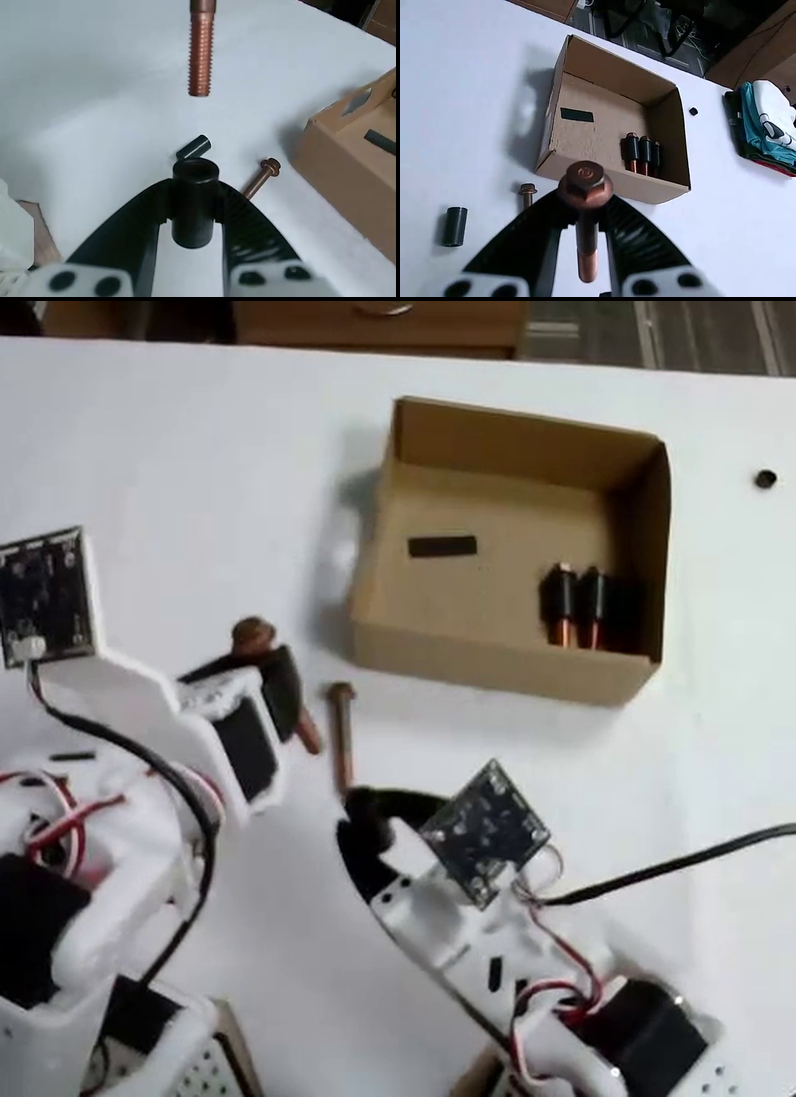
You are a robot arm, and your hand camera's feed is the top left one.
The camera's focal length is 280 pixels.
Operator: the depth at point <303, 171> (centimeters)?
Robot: 27.6 cm, roughly.
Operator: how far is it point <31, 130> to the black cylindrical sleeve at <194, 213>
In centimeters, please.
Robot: I'd say 25.2 cm.
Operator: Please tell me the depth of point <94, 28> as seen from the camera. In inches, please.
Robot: Around 16.3 in.
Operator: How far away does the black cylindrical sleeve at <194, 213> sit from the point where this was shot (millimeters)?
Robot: The black cylindrical sleeve at <194, 213> sits about 125 mm away.
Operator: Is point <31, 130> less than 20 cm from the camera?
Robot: no
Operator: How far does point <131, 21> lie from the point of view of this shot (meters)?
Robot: The camera is 0.431 m from point <131, 21>.
